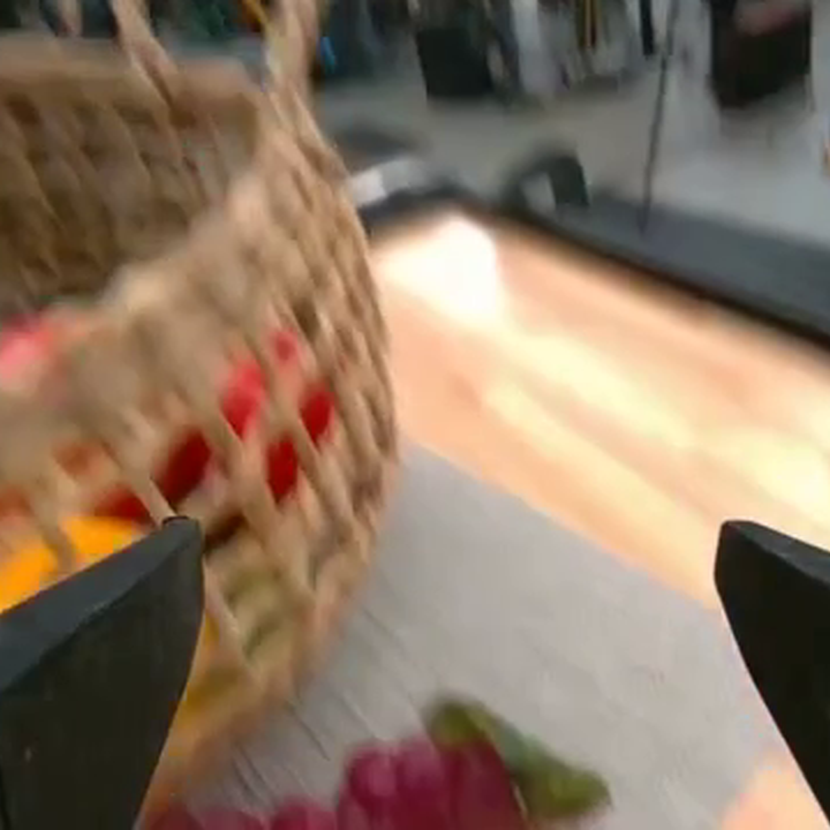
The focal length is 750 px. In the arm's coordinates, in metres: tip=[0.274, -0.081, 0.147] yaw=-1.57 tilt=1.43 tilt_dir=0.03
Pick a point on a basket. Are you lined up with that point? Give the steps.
Basket: pixel (97, 194)
Where the gripper would land if lowered vertically: below the picture
Offset right in the picture ≈ -0.159 m
Offset up in the picture ≈ 0.284 m
Picture right, in the arm's axes = (cos(yaw), sin(yaw)) = (cos(-1.57), sin(-1.57)) = (0.001, -1.000)
Picture up, in the arm's axes = (-sin(yaw), cos(yaw)) = (1.000, 0.001)
Move = offset right * picture right + offset up * picture up = -0.159 * (0.001, -1.000) + 0.284 * (1.000, 0.001) = (0.284, 0.159) m
Target = tip + move = (0.274, -0.081) + (0.284, 0.159) = (0.558, 0.078) m
Length of the move = sqrt(0.284^2 + 0.159^2) = 0.325 m
Lined up (within 0.02 m)? 0.325 >= 0.02, so no
